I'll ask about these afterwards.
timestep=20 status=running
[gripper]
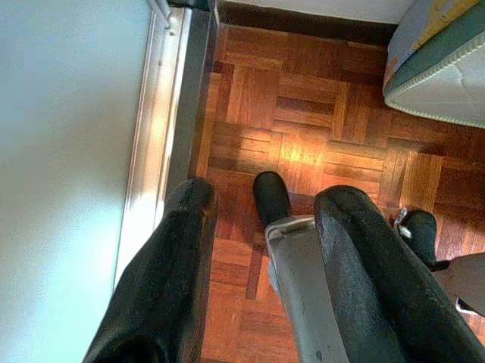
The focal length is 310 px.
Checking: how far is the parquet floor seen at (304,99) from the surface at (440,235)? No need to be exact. 41 centimeters
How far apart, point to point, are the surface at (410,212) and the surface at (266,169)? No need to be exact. 32 centimeters
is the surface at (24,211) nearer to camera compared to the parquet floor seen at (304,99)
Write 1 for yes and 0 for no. 1
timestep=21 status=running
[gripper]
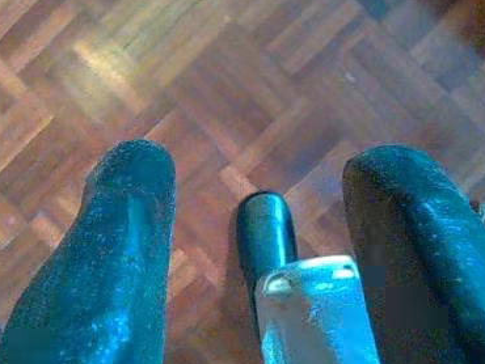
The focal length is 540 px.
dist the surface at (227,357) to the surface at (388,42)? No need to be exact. 44 centimeters
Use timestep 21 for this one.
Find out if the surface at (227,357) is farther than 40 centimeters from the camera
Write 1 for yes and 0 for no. 1
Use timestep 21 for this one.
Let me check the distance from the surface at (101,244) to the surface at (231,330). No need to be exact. 65 centimeters
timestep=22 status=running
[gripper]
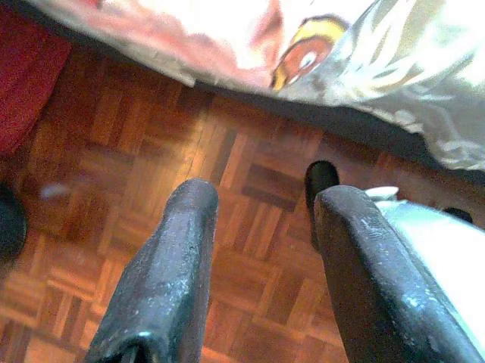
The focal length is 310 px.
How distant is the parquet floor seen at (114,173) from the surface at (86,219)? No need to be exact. 13 centimeters
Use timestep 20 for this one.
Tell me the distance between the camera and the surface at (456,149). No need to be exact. 63 centimeters
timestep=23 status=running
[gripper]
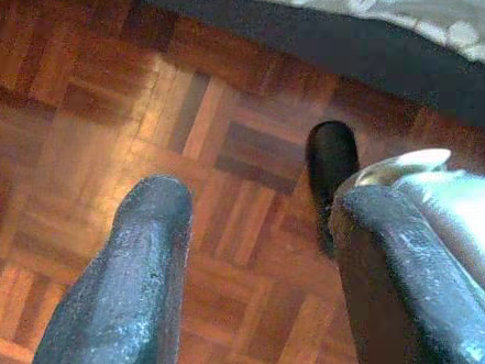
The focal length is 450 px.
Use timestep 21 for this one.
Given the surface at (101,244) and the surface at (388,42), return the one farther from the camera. The surface at (388,42)
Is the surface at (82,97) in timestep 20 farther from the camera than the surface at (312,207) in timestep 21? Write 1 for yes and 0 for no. 0
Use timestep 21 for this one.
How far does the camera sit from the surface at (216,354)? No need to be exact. 69 centimeters
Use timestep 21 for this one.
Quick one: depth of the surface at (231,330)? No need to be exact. 69 centimeters
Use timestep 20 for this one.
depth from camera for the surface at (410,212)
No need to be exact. 64 centimeters
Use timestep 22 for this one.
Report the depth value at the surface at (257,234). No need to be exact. 67 centimeters
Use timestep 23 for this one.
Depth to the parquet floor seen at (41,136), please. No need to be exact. 65 centimeters
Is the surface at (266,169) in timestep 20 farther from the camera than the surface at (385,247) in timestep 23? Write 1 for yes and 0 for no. 1
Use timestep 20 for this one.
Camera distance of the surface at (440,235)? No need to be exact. 64 centimeters
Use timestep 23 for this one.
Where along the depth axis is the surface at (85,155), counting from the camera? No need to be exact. 65 centimeters
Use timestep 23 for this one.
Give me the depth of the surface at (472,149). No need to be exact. 63 centimeters
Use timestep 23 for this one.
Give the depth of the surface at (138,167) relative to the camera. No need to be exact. 65 centimeters
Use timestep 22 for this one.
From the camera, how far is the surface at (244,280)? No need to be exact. 69 centimeters
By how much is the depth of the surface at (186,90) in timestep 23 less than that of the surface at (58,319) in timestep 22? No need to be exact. 12 centimeters
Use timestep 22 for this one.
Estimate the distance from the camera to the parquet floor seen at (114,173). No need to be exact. 69 centimeters
